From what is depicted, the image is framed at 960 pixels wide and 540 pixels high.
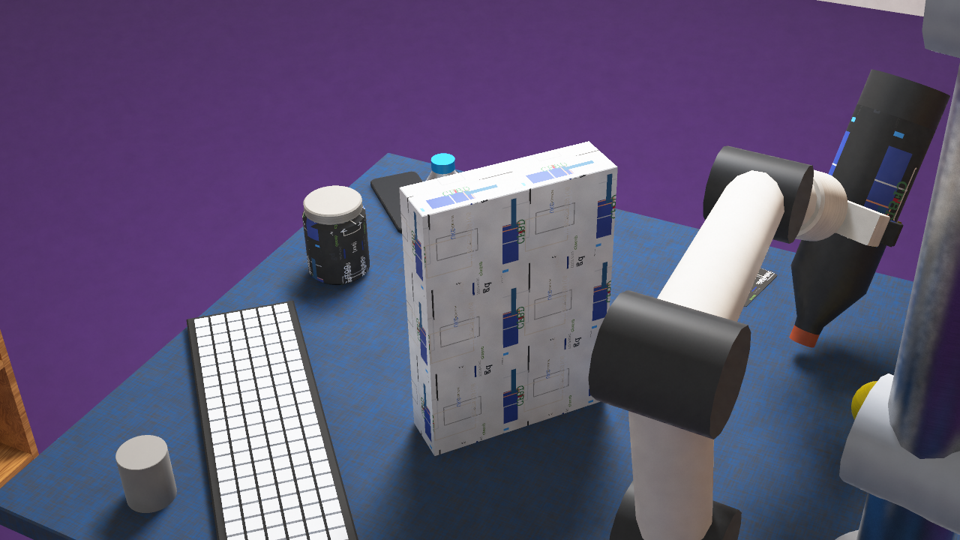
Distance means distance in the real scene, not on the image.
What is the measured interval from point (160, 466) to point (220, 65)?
3009 mm

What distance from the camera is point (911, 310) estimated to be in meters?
0.885

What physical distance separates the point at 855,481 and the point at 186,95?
3.182 meters

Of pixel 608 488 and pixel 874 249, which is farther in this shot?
pixel 874 249

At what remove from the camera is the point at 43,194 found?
3320 millimetres

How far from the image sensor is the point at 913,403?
90.9cm

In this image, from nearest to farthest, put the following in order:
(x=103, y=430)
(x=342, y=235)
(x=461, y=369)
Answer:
1. (x=461, y=369)
2. (x=103, y=430)
3. (x=342, y=235)

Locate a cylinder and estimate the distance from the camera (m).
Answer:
[146, 473], 1.161 m

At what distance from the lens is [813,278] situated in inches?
51.74

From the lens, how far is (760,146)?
11.417ft

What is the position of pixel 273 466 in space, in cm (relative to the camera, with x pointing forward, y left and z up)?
(122.3, 21.2, -20.1)

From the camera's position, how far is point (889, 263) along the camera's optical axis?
297.9 cm

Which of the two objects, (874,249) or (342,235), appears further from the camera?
(342,235)

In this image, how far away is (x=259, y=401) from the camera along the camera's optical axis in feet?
4.283

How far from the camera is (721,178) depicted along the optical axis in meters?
1.116

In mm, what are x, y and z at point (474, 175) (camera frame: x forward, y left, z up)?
(1138, 5, 90)

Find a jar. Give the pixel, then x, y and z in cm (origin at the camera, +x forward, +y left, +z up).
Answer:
[336, 235], at (145.8, 17.6, 4.3)

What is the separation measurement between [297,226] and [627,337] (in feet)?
8.145

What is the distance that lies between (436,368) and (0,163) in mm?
2687
